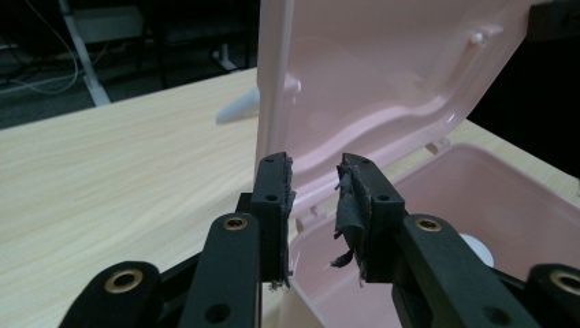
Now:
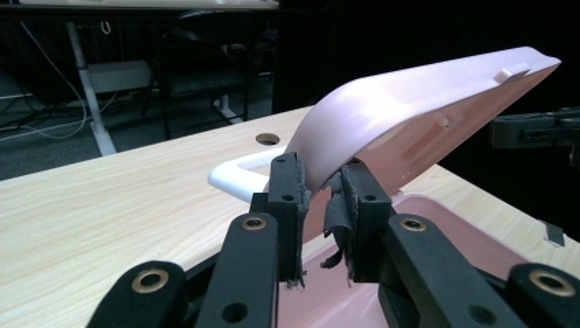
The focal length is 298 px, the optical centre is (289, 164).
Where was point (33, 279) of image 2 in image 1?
[25, 241]
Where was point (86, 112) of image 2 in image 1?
[78, 65]
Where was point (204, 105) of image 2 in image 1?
[203, 57]
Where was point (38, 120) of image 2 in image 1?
[28, 74]
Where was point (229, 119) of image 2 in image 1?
[229, 71]
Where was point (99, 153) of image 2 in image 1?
[93, 107]
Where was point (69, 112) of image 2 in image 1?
[59, 65]
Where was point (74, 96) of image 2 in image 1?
[63, 47]
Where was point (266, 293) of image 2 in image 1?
on the gripper
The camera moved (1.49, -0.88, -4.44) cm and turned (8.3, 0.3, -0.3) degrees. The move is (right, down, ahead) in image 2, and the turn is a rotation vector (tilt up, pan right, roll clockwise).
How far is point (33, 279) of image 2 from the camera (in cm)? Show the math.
In image 1: (25, 241)
Lens distortion: small
With the camera's turn undone = (25, 241) rotated by (-8.3, -0.3, 0.3) degrees = (8, 288)
Parallax in x = 8 - 33 = -25 px
Pixels from centre = 8 - 289 = -281 px
Depth = (focal length · move right - pixels from centre · move ahead) / parallax = (298 · 1.49 - (-281) · (-4.44)) / (-25) = (444.02 - 1247.64) / (-25) = -803.62 / (-25) = 32.1 cm
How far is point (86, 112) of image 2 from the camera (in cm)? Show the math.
In image 1: (78, 65)
Lens distortion: small
With the camera's turn undone = (78, 65) rotated by (-8.3, -0.3, 0.3) degrees = (84, 110)
Parallax in x = 84 - 86 = -2 px, too small to triangulate
Estimated depth ≈ 178.8 cm
